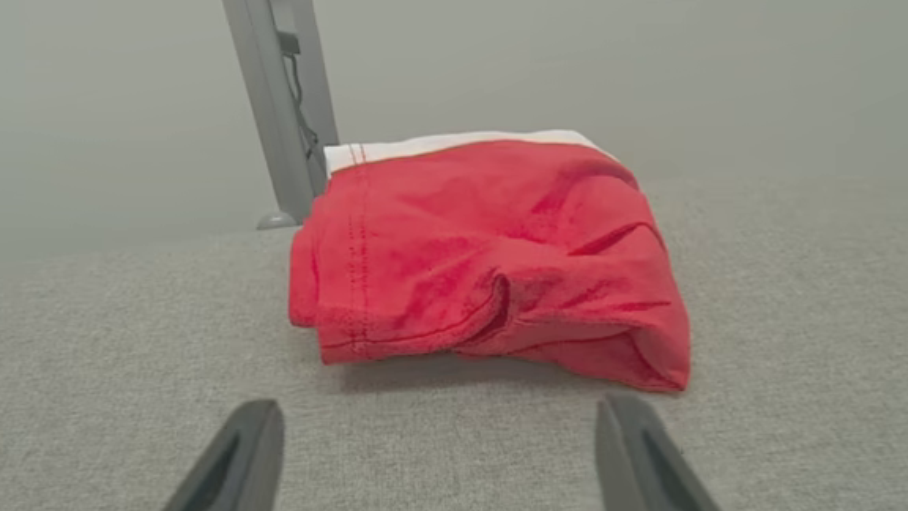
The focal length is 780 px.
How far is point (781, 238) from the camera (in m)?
0.352
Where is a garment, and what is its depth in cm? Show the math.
Pixel: (481, 248)
Edge pixels: (297, 234), (669, 266)
Apparent span = sqrt((669 - 297)**2 + (266 - 234)**2) = 373 px
Real span ~ 14.0 cm
Distance = focal length * real span / apparent span = 780 * 14.0 / 373 = 29.3 cm
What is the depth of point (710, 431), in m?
0.250
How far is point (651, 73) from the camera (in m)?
0.662
